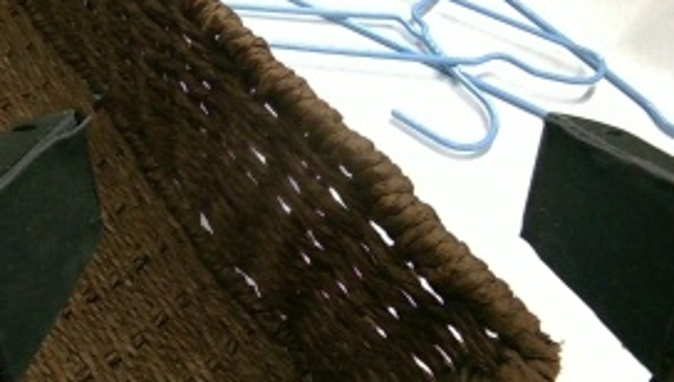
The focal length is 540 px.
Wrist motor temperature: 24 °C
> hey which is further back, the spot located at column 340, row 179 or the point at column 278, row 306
the point at column 278, row 306
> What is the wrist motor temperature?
The wrist motor temperature is 24 °C.
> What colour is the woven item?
Dark brown
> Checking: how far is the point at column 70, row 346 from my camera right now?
0.186 metres
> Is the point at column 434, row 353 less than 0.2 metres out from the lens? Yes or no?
yes
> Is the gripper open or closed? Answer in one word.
Open
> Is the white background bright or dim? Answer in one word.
Bright
